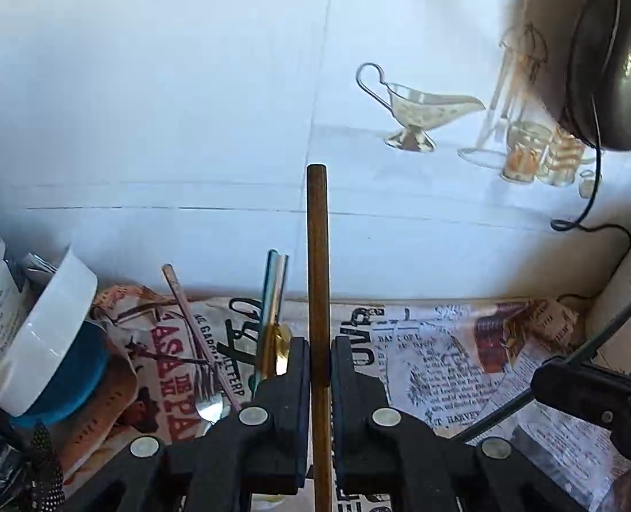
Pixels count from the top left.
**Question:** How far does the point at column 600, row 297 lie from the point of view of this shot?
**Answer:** About 47.5 centimeters from the camera.

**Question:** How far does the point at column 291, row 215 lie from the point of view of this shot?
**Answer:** About 36.7 centimeters from the camera.

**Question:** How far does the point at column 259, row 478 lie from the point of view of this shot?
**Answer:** About 6.7 centimeters from the camera.

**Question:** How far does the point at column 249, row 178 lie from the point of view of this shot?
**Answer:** About 33.5 centimeters from the camera.

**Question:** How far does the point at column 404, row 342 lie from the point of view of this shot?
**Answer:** About 46.5 centimeters from the camera.

